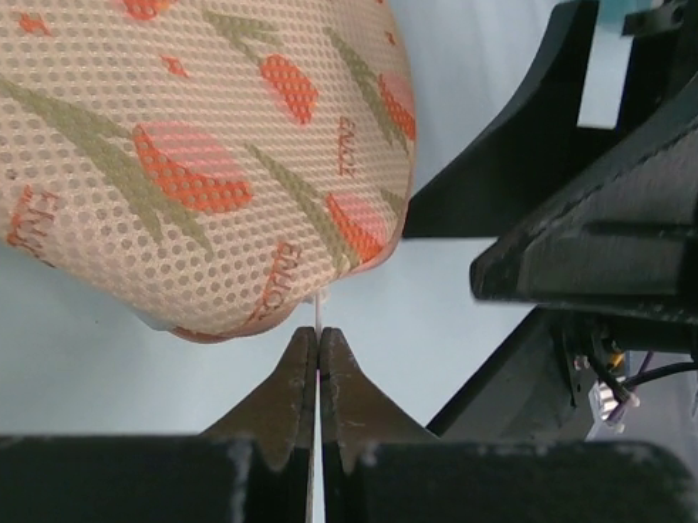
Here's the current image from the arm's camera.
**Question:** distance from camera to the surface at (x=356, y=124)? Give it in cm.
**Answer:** 16.1

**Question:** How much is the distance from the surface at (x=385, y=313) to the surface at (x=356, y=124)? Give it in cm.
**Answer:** 12.1

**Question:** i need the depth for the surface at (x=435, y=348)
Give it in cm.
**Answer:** 29.6

